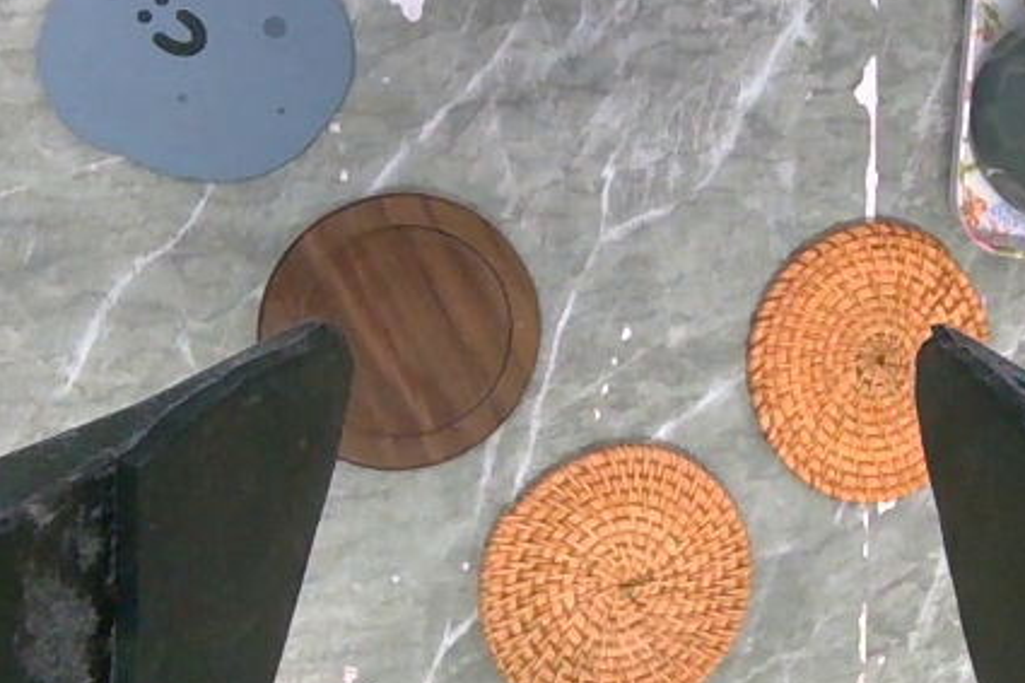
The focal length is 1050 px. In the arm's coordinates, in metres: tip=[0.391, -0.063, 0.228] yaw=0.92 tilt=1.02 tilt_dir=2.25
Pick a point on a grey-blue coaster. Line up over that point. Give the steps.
Grey-blue coaster: pixel (198, 76)
Spot straight below the gripper: (418, 320)
Error right in the picture ≈ -0.070 m
Error up in the picture ≈ 0.076 m
Picture right, in the arm's axes = (cos(yaw), sin(yaw)) = (cos(0.92), sin(0.92)) = (0.606, 0.796)
Picture up, in the arm's axes = (-sin(yaw), cos(yaw)) = (-0.796, 0.606)
Move = error right * picture right + error up * picture up = -0.070 * (0.606, 0.796) + 0.076 * (-0.796, 0.606) = (-0.103, -0.010) m
Target = tip + move = (0.391, -0.063) + (-0.103, -0.010) = (0.288, -0.073) m
Length of the move = sqrt((-0.103)^2 + (-0.010)^2) = 0.103 m
Lined up before moving (within 0.02 m)? 0.103 >= 0.02, so no
